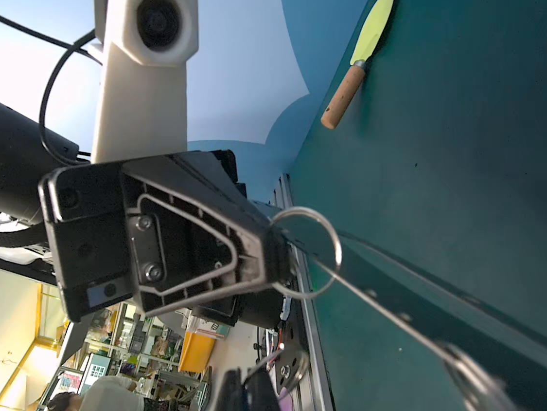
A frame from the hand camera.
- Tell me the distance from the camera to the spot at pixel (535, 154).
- 0.196 m
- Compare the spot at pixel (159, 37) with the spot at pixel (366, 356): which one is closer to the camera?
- The spot at pixel (159, 37)
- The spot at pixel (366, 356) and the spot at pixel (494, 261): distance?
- 0.128 m
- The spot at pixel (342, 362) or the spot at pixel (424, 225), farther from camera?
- The spot at pixel (342, 362)
